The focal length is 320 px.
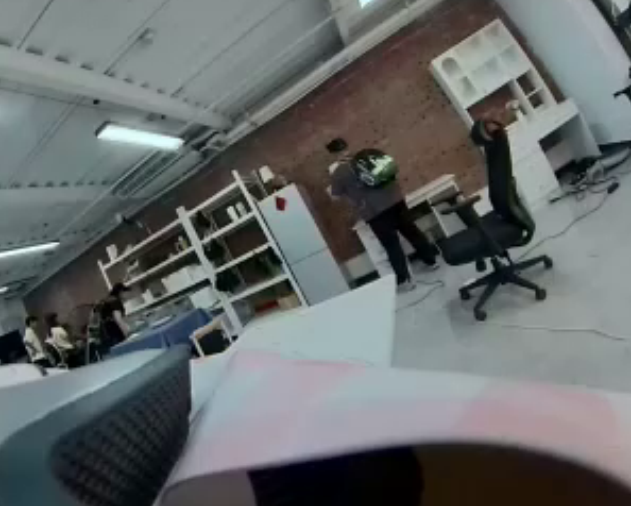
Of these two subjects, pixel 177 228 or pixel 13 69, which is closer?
pixel 13 69

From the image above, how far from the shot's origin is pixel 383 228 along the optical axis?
3.301 m

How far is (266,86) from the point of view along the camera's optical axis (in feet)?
12.565

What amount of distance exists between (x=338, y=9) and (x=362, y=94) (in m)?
1.255

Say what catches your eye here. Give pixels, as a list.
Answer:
- cloth [530,439]

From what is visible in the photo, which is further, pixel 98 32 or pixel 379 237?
pixel 379 237

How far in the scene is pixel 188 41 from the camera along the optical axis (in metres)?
2.212

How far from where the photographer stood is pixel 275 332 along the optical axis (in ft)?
4.162

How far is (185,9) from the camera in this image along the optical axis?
185.1 centimetres

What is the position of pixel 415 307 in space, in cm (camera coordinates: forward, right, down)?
(282.7, 84.5, 46.0)

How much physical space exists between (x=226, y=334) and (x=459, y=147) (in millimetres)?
3391

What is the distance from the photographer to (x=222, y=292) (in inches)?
162.67

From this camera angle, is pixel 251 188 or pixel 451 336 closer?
pixel 451 336

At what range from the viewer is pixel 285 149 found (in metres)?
4.231

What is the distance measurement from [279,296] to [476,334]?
272.4cm

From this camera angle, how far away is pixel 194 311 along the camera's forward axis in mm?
2959

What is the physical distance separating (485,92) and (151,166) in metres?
4.356

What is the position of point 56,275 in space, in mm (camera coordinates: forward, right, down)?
(4826, -4811, 618)
